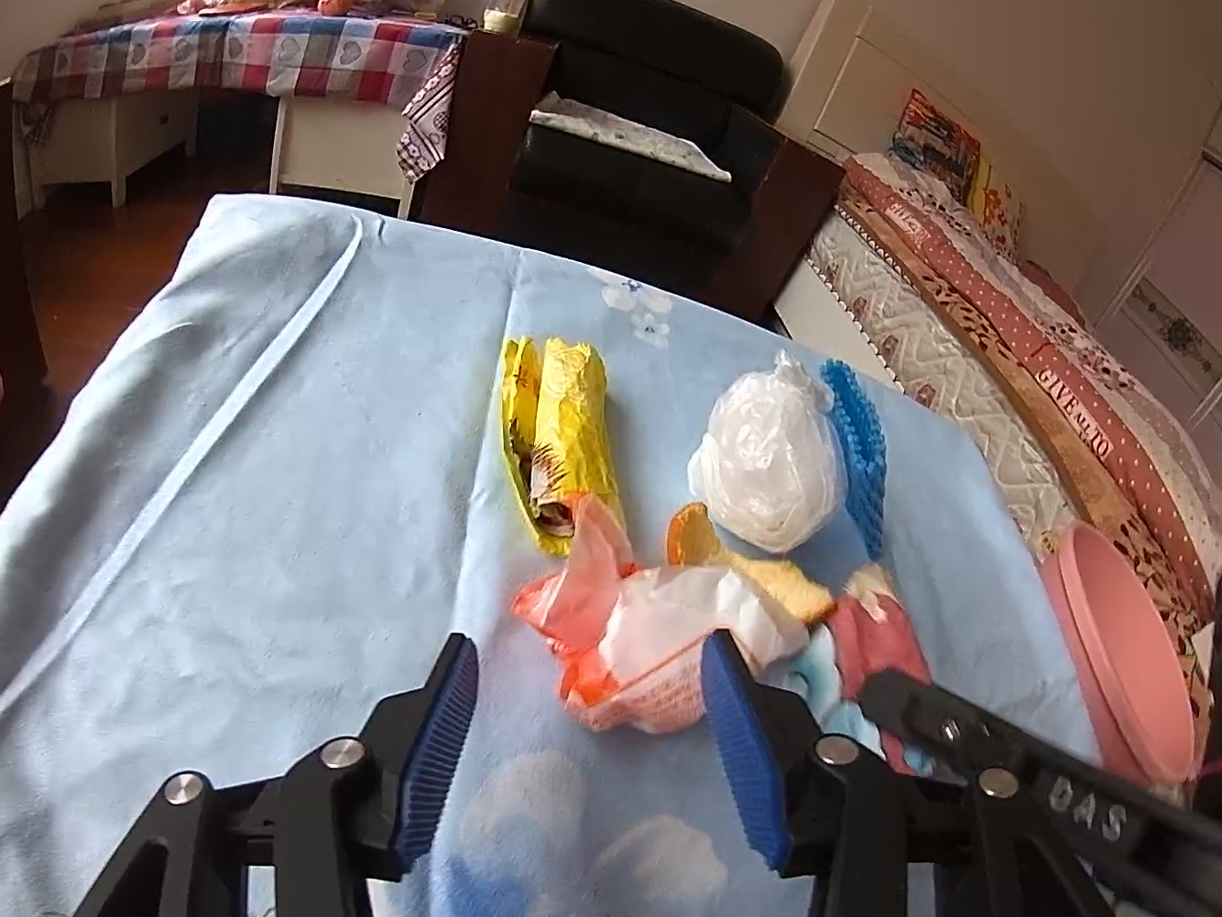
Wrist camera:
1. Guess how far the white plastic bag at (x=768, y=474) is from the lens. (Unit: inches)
Approx. 7.3 inches.
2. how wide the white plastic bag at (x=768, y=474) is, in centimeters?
Approx. 5.8 centimeters.
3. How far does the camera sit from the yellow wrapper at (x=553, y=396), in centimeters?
Approx. 20.6 centimeters.
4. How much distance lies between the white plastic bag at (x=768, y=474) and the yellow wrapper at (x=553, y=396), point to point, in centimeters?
Approx. 8.2 centimeters.
